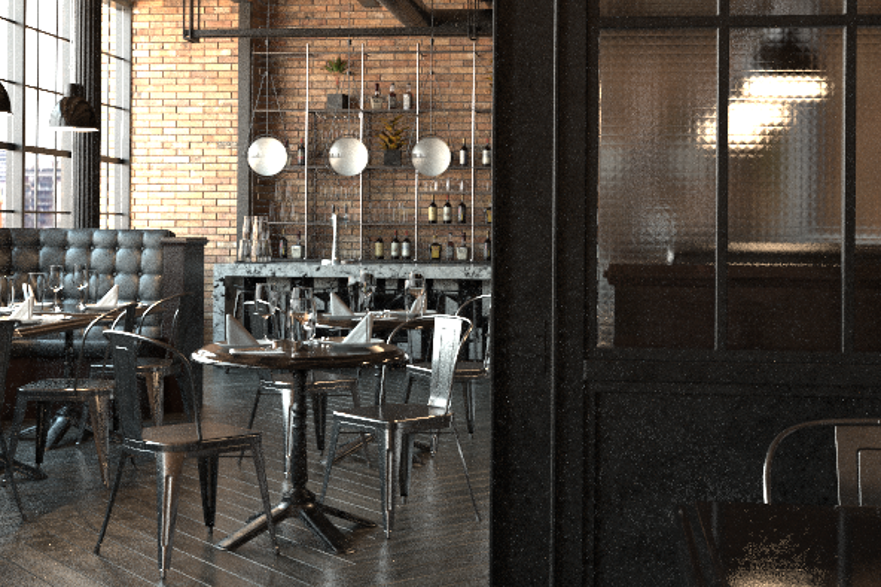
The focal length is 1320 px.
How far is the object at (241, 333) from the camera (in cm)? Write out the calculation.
Edges: (224, 314), (273, 345)
True size ~ 22.9 cm
Size in pixels = sqrt((273 - 224)**2 + (345 - 314)**2) = 58 px
Depth = focal length * true size / size in pixels = 1320 * 22.9 / 58 = 521.2 cm
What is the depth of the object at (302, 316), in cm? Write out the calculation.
Edges: (302, 285), (302, 341)
True size ~ 21.6 cm
Size in pixels = 341 - 285 = 56 px
Depth = focal length * true size / size in pixels = 1320 * 21.6 / 56 = 509.1 cm
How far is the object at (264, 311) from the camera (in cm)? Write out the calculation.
Edges: (263, 284), (263, 338)
True size ~ 22.5 cm
Size in pixels = 338 - 284 = 54 px
Depth = focal length * true size / size in pixels = 1320 * 22.5 / 54 = 550.0 cm
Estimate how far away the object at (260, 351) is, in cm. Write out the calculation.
Edges: (227, 350), (292, 350)
True size ~ 24.6 cm
Size in pixels = 292 - 227 = 65 px
Depth = focal length * true size / size in pixels = 1320 * 24.6 / 65 = 499.6 cm
